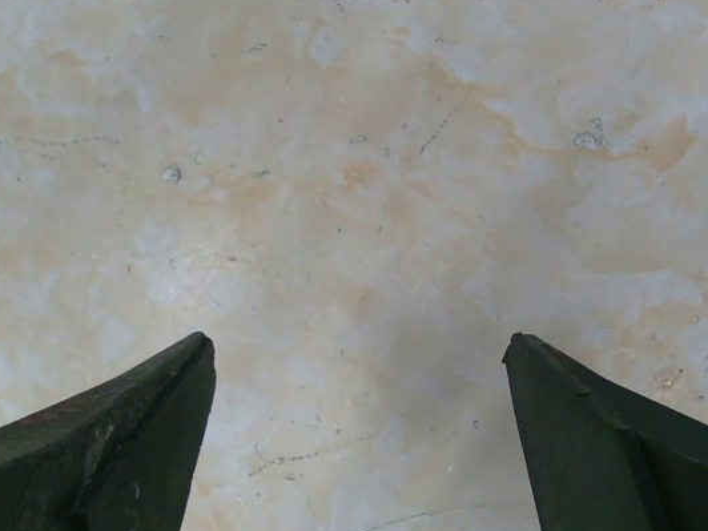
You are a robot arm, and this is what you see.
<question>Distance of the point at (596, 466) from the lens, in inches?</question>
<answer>3.6 in</answer>
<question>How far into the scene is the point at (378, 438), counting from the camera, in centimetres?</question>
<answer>22.2 cm</answer>
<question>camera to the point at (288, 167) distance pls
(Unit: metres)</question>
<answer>0.236 m</answer>
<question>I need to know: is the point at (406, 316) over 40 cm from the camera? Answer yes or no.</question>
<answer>no</answer>
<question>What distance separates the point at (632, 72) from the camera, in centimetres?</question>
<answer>19.9 cm</answer>
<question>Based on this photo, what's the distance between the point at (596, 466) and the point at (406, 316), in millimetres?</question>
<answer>131 mm</answer>
